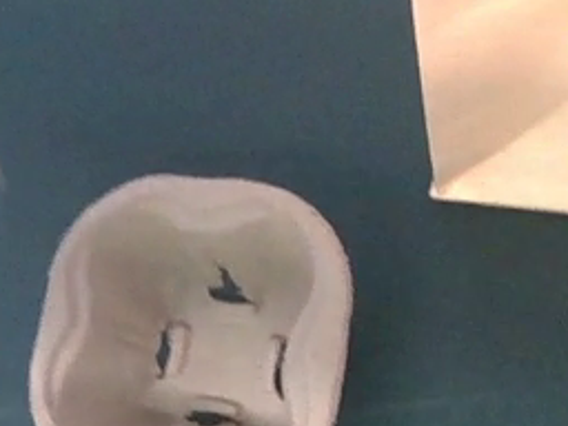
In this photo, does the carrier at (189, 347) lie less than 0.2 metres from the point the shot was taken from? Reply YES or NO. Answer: NO.
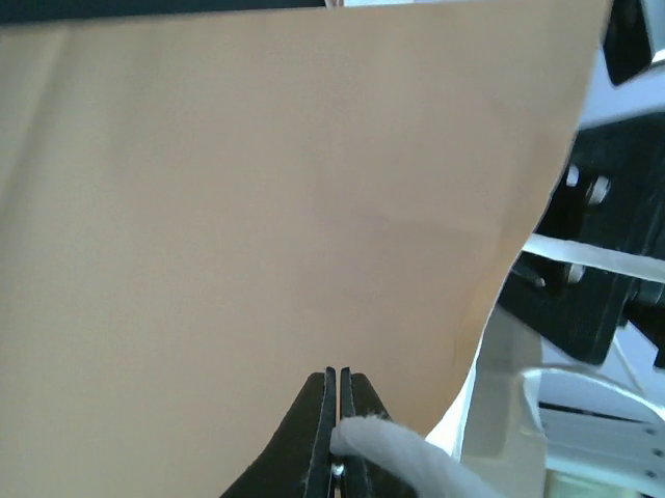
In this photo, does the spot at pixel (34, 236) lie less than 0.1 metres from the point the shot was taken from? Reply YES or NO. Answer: NO.
